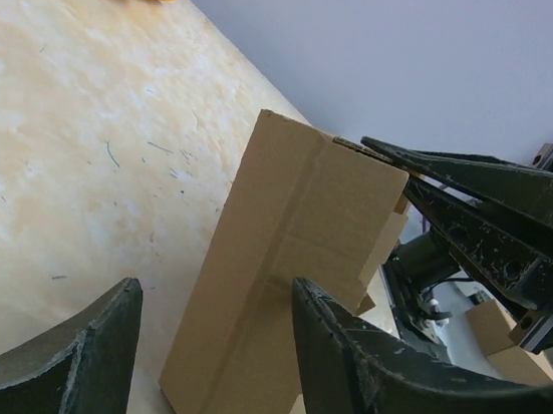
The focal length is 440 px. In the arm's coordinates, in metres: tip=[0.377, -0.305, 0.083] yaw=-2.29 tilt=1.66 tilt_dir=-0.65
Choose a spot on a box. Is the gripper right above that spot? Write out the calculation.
Box: at (306, 218)
Going straight down, the gripper lands at: (111, 367)
Error right in the image ~ 0.008 m
Error up in the image ~ 0.009 m
Image right, in the arm's axes = (cos(yaw), sin(yaw)) = (cos(-2.29), sin(-2.29)) = (-0.659, -0.752)
Image up, in the arm's axes = (-sin(yaw), cos(yaw)) = (0.752, -0.659)
Move = error right * image right + error up * image up = 0.008 * (-0.659, -0.752) + 0.009 * (0.752, -0.659) = (0.001, -0.012) m
Target = tip + move = (0.377, -0.305) + (0.001, -0.012) = (0.378, -0.317) m
Distance to move = sqrt(0.001**2 + (-0.012)**2) = 0.012 m
Lined up (within 0.02 m)? 0.012 < 0.02, so yes
